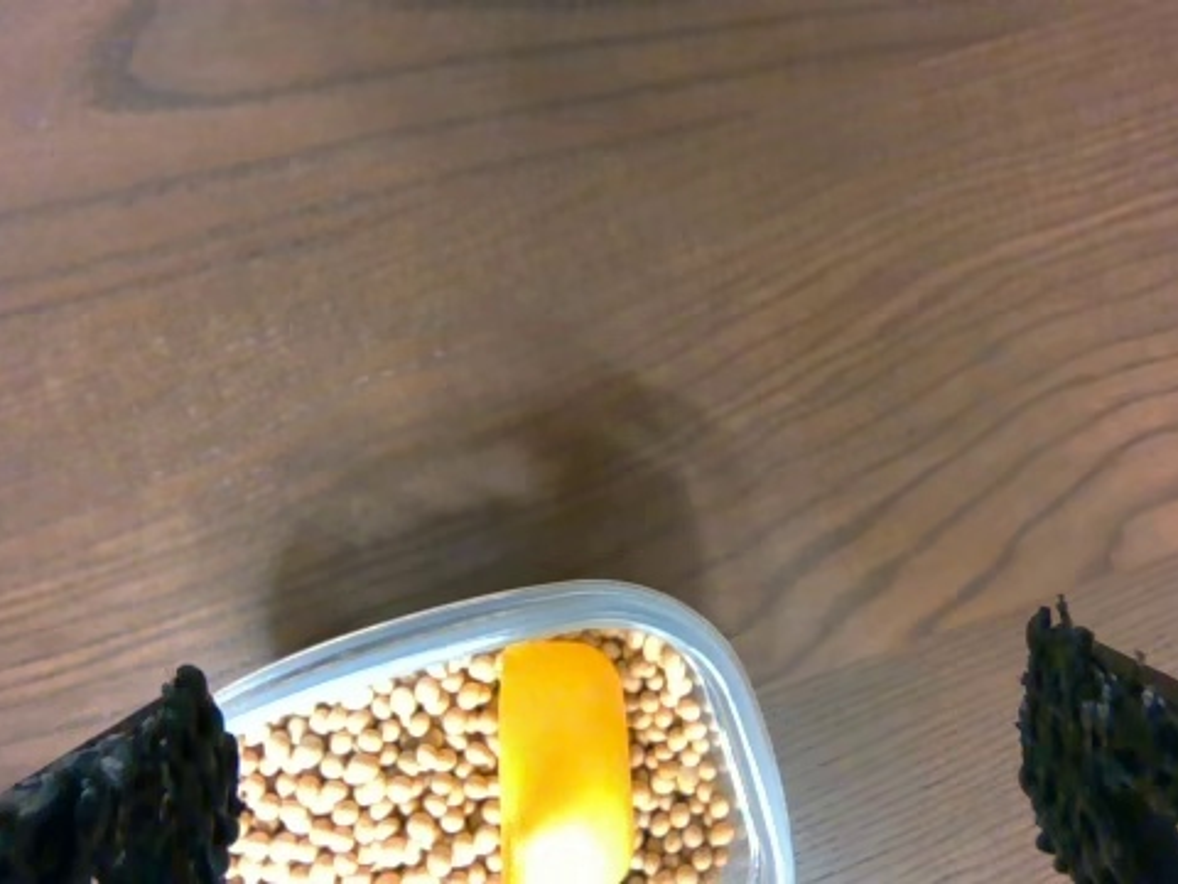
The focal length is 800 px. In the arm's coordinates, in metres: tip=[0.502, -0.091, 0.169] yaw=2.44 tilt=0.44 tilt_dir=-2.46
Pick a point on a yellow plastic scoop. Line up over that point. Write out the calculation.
Yellow plastic scoop: pixel (563, 698)
Spot straight below the gripper: (553, 542)
Gap right in the image ~ 0.000 m
Gap up in the image ~ -0.028 m
Image right, in the arm's axes = (cos(yaw), sin(yaw)) = (cos(2.44), sin(2.44)) = (-0.764, 0.645)
Image up, in the arm's axes = (-sin(yaw), cos(yaw)) = (-0.645, -0.764)
Move = gap right * image right + gap up * image up = 0.000 * (-0.764, 0.645) + (-0.028) * (-0.645, -0.764) = (0.018, 0.021) m
Target = tip + move = (0.502, -0.091) + (0.018, 0.021) = (0.520, -0.070) m
Length of the move = sqrt(0.018**2 + 0.021**2) = 0.028 m
Lined up before moving (within 0.02 m)? 0.028 >= 0.02, so no
